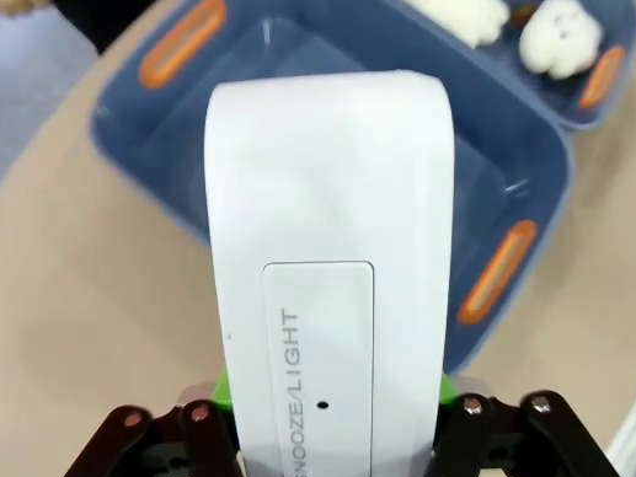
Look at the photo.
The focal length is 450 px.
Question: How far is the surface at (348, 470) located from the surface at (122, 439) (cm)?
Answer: 6

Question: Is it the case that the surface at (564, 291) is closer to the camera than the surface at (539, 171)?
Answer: No.

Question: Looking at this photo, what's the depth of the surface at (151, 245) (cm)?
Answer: 33

